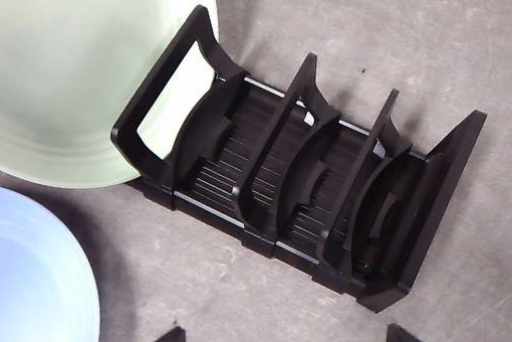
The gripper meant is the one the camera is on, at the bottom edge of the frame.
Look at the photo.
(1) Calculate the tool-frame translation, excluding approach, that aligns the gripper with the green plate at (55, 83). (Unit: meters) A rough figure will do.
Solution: Move 0.14 m left and 0.06 m up.
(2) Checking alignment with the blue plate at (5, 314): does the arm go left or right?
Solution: Looks like left.
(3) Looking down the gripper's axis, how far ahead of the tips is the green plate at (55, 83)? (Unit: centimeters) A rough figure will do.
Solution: 19 cm in the pointing direction.
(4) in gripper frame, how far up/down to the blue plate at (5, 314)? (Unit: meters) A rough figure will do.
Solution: You'd move 0.09 m down.
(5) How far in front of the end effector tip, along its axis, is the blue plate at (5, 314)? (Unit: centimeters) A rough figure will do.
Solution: Something like 15 cm.
